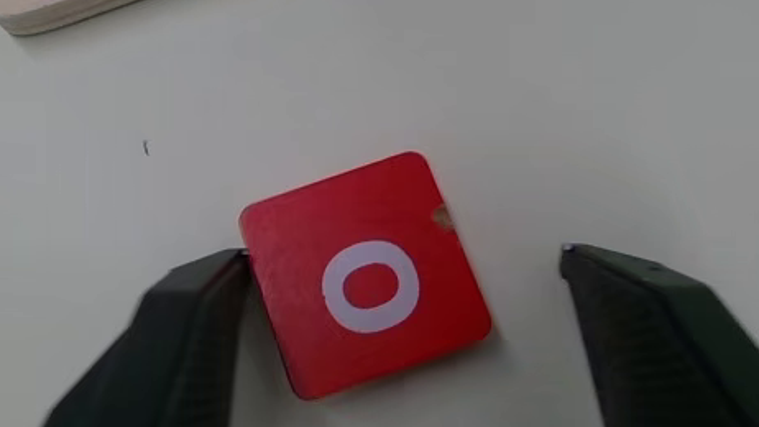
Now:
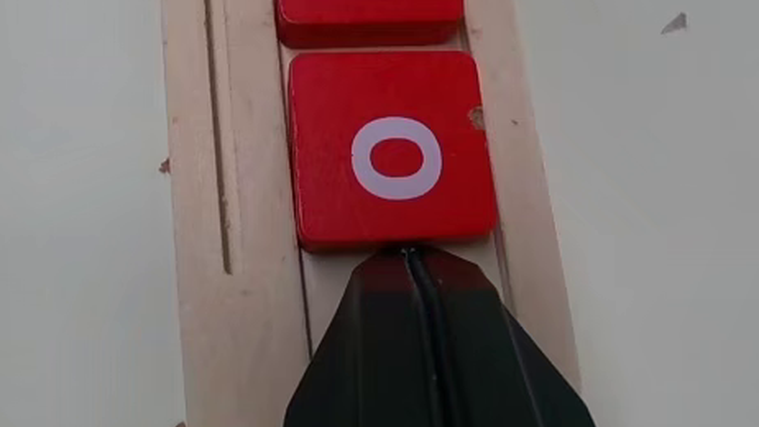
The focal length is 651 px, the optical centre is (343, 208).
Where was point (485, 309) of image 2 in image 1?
on the gripper
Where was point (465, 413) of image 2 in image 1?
on the gripper
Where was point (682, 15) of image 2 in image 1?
out of view
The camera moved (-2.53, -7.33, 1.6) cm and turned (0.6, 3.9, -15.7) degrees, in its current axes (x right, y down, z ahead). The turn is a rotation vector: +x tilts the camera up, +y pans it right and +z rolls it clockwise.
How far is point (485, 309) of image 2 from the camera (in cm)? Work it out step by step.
Match in image 1: it moves with the camera, so can't triangulate
Depth by eye ≈ 7.8 cm
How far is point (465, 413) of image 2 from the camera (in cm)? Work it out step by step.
Match in image 1: it moves with the camera, so can't triangulate
Depth by eye ≈ 6.1 cm
